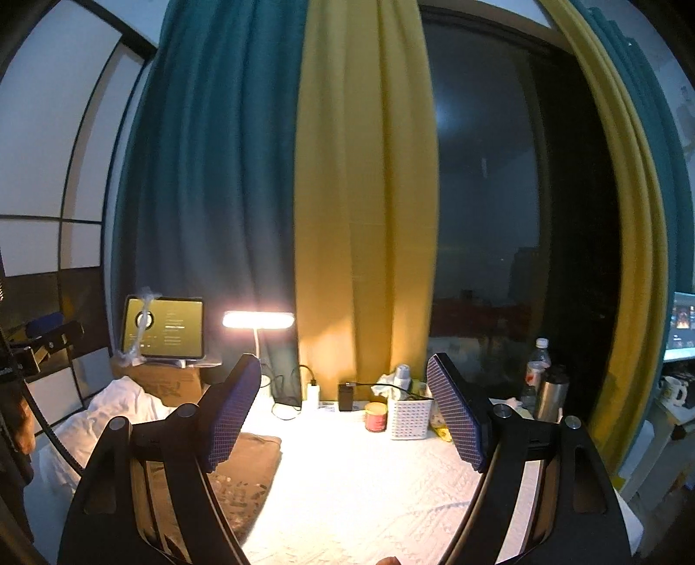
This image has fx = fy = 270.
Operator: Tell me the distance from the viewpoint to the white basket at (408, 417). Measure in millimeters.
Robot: 552 mm
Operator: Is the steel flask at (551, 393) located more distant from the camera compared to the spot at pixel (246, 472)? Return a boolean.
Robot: true
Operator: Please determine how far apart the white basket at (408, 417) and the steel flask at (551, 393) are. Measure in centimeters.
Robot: 36.3 cm
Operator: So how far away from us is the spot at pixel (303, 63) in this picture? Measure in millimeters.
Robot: 543 mm
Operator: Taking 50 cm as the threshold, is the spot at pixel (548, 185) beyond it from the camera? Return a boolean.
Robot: true
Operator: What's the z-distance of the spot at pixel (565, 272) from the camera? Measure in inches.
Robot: 30.0 in
